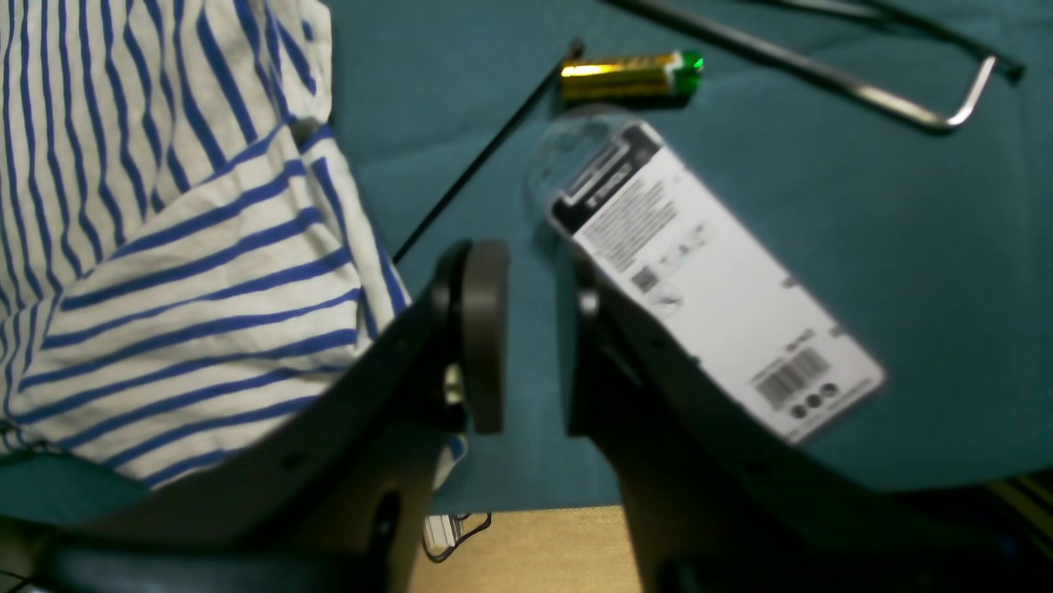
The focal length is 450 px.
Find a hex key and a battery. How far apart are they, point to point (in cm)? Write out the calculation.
Hex key: pixel (906, 106), depth ≈ 15.6 cm
Battery: pixel (628, 75), depth ≈ 16.3 cm
Offset across the image ≈ 9.7 cm
Depth offset = 16.3 - 15.6 = 0.7 cm
Total distance = sqrt(offset across the image^2 + depth offset^2) = sqrt(9.7^2 + 0.7^2) = 9.7 cm
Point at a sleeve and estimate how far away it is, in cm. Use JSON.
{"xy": [189, 272], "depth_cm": 20.4}
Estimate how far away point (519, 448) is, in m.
0.201
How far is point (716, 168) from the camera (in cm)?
17.0
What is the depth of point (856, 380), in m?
0.156
